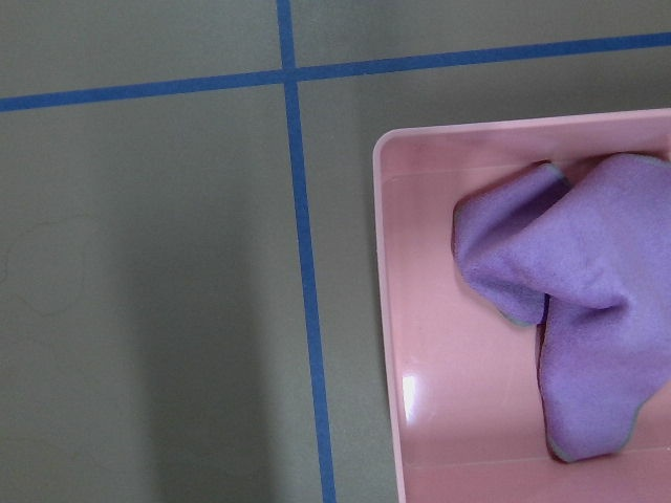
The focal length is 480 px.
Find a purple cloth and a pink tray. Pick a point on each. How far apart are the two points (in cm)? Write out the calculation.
Purple cloth: at (588, 246), depth ≈ 30.6 cm
Pink tray: at (464, 400), depth ≈ 36.3 cm
Offset in the image plane ≈ 13.1 cm
Depth offset = 36.3 − 30.6 = 5.7 cm
Total distance = √(offset in the image plane² + depth offset²) = √(13.1² + 5.7²) = 14.3 cm
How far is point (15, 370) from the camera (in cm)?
37.0
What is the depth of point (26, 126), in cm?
36.6
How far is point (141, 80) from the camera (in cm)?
36.4
